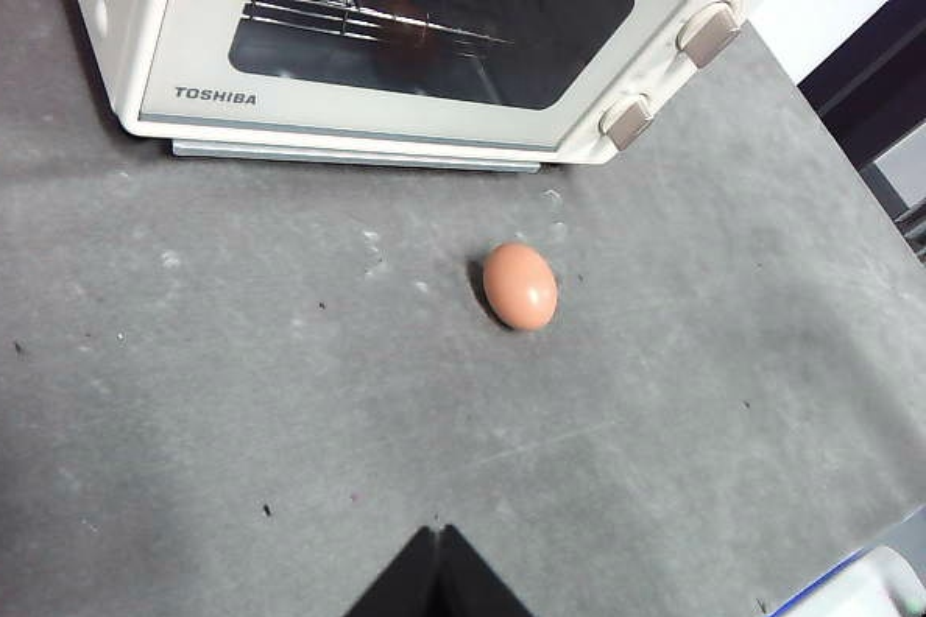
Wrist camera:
Compared with the fingertips, the egg sits off to the side by 48 mm right.
The fingertips would draw level with the egg after a forward move of 322 mm.
